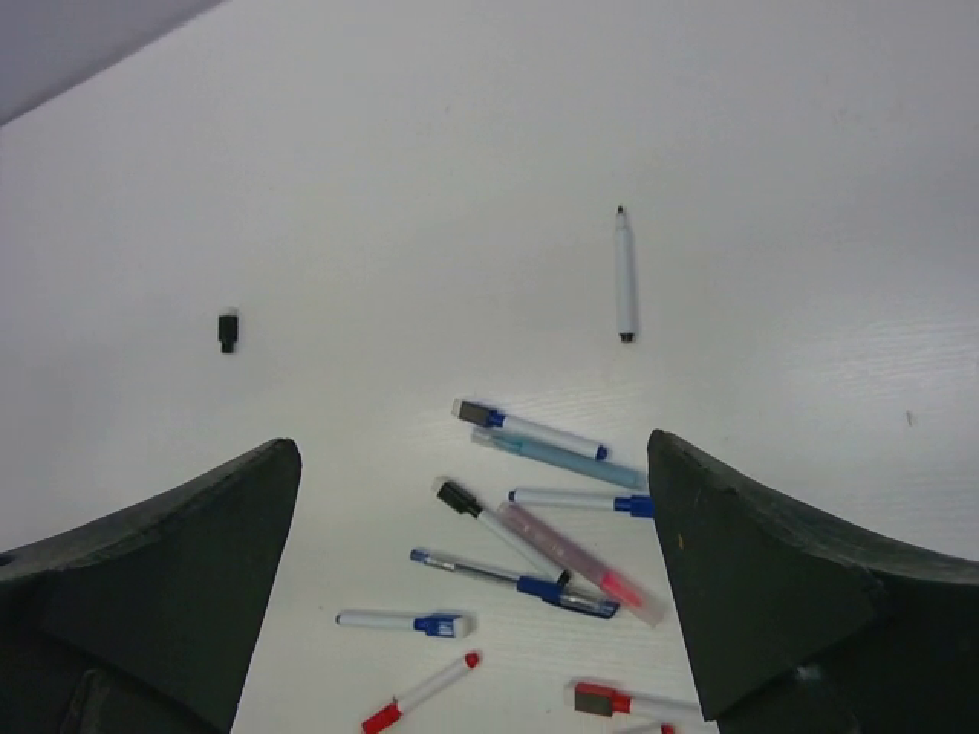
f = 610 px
Prompt: Quick one: fingertip distance to the red-ended pen at (444, 679)? [m] A rough figure will do. Digits only.
Response: 0.32

